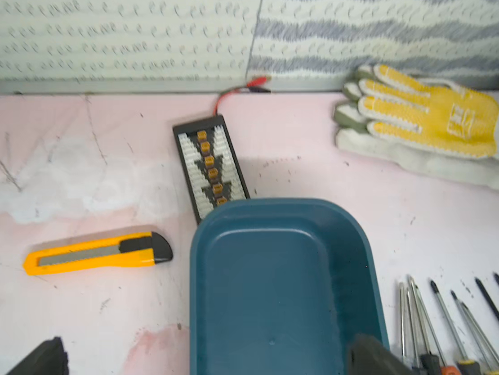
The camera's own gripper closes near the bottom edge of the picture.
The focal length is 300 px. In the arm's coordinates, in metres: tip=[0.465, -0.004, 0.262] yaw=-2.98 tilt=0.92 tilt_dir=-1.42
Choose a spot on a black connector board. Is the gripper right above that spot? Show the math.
Black connector board: at (210, 165)
Where the gripper would land: (208, 346)
Offset right in the image ≈ 0.004 m
Offset up in the image ≈ 0.184 m
Image right, in the arm's axes = (cos(yaw), sin(yaw)) = (cos(-2.98), sin(-2.98)) = (-0.987, -0.161)
Image up, in the arm's axes = (-sin(yaw), cos(yaw)) = (0.161, -0.987)
Move = offset right * image right + offset up * image up = 0.004 * (-0.987, -0.161) + 0.184 * (0.161, -0.987) = (0.026, -0.182) m
New position = tip + move = (0.465, -0.004) + (0.026, -0.182) = (0.491, -0.186) m
Distance to move = sqrt(0.026^2 + (-0.182)^2) = 0.184 m
Lined up (within 0.02 m)? 0.184 >= 0.02, so no
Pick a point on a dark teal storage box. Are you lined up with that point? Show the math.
Dark teal storage box: at (273, 320)
Where the gripper would land: (208, 346)
Offset right in the image ≈ 0.065 m
Offset up in the image ≈ 0.022 m
Image right, in the arm's axes = (cos(yaw), sin(yaw)) = (cos(-2.98), sin(-2.98)) = (-0.987, -0.161)
Image up, in the arm's axes = (-sin(yaw), cos(yaw)) = (0.161, -0.987)
Move = offset right * image right + offset up * image up = 0.065 * (-0.987, -0.161) + 0.022 * (0.161, -0.987) = (-0.061, -0.032) m
New position = tip + move = (0.465, -0.004) + (-0.061, -0.032) = (0.404, -0.036) m
Distance to move = sqrt((-0.061)^2 + (-0.032)^2) = 0.069 m
Lined up (within 0.02 m)? 0.069 >= 0.02, so no
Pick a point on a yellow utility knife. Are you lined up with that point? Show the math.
Yellow utility knife: at (95, 251)
Where the gripper would land: (208, 346)
Offset right in the image ≈ -0.122 m
Offset up in the image ≈ 0.088 m
Image right, in the arm's axes = (cos(yaw), sin(yaw)) = (cos(-2.98), sin(-2.98)) = (-0.987, -0.161)
Image up, in the arm's axes = (-sin(yaw), cos(yaw)) = (0.161, -0.987)
Move = offset right * image right + offset up * image up = -0.122 * (-0.987, -0.161) + 0.088 * (0.161, -0.987) = (0.135, -0.067) m
New position = tip + move = (0.465, -0.004) + (0.135, -0.067) = (0.600, -0.071) m
Distance to move = sqrt(0.135^2 + (-0.067)^2) = 0.151 m
Lined up (within 0.02 m)? 0.151 >= 0.02, so no
